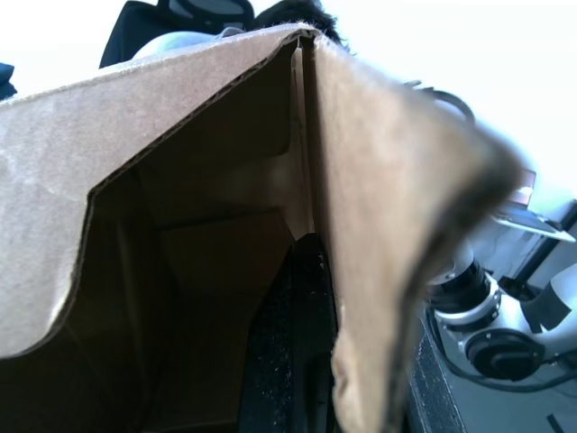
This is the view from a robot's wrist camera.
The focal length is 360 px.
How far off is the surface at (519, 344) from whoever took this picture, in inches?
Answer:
12.1in.
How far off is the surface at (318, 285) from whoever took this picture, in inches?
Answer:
2.8in.
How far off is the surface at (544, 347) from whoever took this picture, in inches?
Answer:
12.4in.
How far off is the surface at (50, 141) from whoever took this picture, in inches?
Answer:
2.2in.
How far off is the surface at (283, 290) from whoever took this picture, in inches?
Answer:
2.8in.
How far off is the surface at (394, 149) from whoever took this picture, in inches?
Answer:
2.0in.
